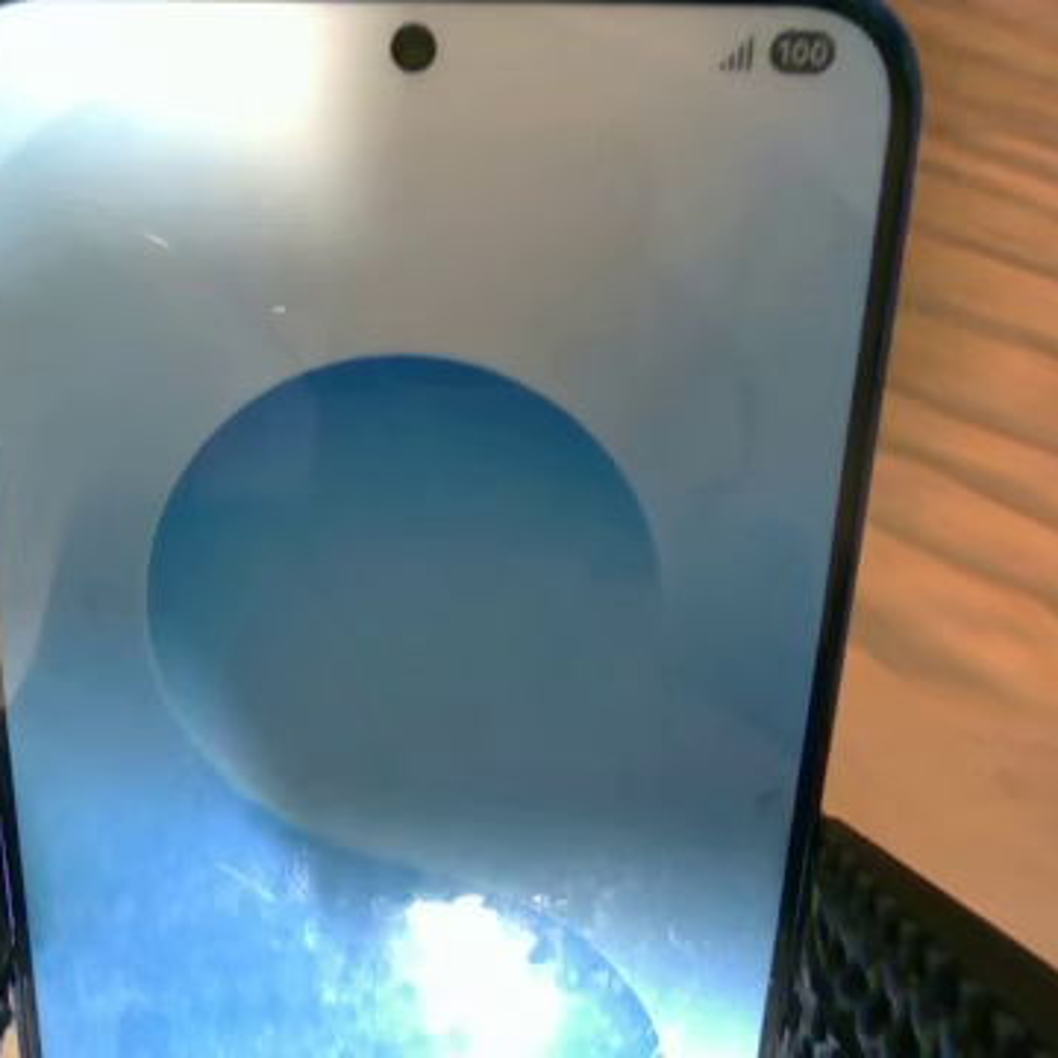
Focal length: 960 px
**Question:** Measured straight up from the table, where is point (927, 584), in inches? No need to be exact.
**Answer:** 0

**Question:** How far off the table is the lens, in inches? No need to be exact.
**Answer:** 6

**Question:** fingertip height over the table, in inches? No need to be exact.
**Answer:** 3

